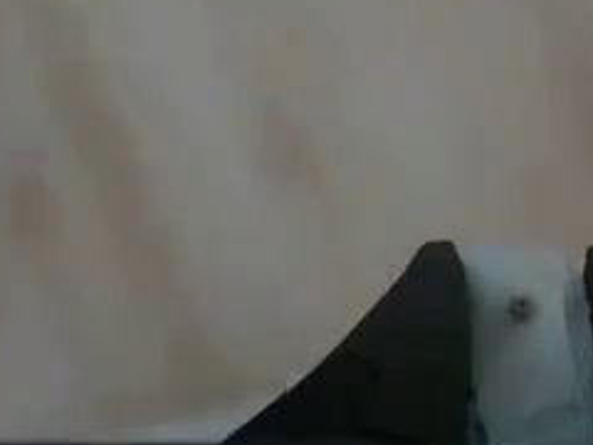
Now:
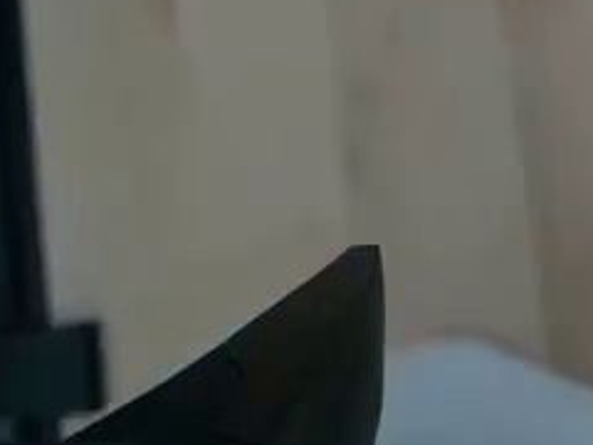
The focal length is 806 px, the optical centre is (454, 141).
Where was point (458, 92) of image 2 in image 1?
[6, 331]
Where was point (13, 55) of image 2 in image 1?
out of view
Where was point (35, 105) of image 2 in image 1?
out of view
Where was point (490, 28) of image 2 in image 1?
[8, 279]
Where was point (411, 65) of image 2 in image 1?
out of view
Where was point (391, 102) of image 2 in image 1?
out of view
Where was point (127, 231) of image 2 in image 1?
out of view
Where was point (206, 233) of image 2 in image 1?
out of view
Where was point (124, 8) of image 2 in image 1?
out of view
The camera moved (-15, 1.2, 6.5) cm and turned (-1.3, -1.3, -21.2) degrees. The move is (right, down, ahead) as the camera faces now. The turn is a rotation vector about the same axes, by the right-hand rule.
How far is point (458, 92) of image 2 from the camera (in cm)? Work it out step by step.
Same point in image 1: (6, 331)
Lens distortion: small
With the camera's turn undone = (6, 331) rotated by (1.3, 1.3, 21.2) degrees = (-4, 141)
Shift in x = -4 - 458 = -462 px
Pixels from centre = -4 - 454 = -458 px
Depth = (focal length · move right - pixels from centre · move ahead) / shift = (806 · (-15) - (-458) · 6.5) / (-462) = (-12090 - (-2977)) / (-462) = -9113 / (-462) = 19.7 cm
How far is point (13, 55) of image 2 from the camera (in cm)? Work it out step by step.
Same point in image 1: out of view, so can't triangulate
Depth ≈ 24.8 cm
